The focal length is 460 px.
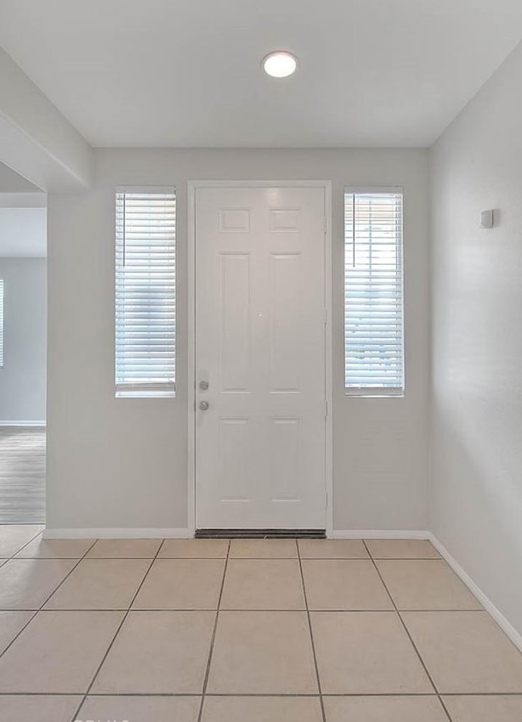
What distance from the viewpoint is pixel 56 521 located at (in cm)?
318

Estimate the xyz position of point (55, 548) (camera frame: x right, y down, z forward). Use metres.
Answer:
(-1.34, 1.22, 3.02)

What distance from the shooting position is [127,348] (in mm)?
3193

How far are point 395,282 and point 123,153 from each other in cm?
205

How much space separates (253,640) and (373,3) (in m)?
2.69

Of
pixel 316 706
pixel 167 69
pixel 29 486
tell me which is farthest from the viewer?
pixel 29 486

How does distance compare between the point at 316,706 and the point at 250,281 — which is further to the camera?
the point at 250,281

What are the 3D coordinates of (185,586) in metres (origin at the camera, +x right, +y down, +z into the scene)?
(-0.41, 1.24, 2.54)

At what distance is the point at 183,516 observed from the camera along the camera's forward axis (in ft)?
10.4

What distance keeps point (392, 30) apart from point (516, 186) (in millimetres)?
855

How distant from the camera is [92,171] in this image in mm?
3123

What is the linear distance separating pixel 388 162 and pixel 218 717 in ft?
10.5

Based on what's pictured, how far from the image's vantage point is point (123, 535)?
3170 mm

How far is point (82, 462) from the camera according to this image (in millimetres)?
3182

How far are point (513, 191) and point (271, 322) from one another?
62.7 inches

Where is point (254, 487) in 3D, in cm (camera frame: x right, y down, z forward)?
(-4, 87, 318)

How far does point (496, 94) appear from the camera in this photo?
2238 millimetres

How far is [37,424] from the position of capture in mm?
7400

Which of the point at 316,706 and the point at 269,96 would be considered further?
the point at 269,96

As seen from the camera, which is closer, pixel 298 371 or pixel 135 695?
pixel 135 695

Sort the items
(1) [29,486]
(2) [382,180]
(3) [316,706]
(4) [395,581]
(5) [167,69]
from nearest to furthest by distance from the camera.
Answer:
1. (3) [316,706]
2. (5) [167,69]
3. (4) [395,581]
4. (2) [382,180]
5. (1) [29,486]

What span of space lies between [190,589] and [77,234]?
2.36 m

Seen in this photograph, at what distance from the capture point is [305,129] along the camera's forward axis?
2841 millimetres
